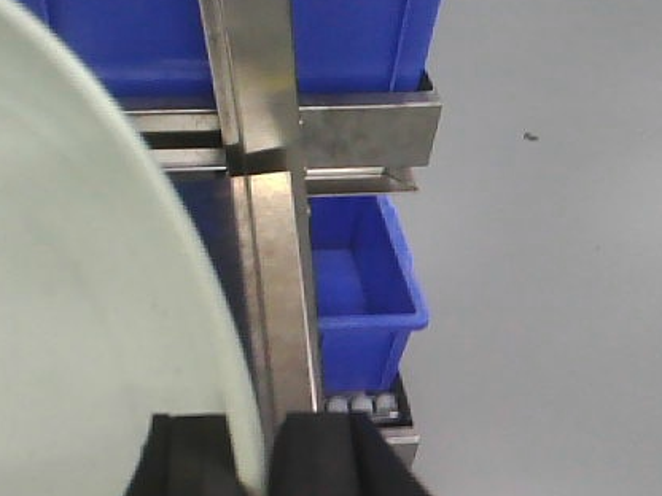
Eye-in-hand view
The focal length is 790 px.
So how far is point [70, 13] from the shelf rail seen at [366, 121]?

Roughly 27 centimetres

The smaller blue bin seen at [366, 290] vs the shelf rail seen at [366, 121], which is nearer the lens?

The shelf rail

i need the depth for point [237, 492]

Roughly 10 centimetres

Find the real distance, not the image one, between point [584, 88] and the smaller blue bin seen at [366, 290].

Roughly 102 centimetres

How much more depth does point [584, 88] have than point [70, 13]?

Roughly 144 centimetres

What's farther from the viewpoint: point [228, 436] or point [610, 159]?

Point [610, 159]

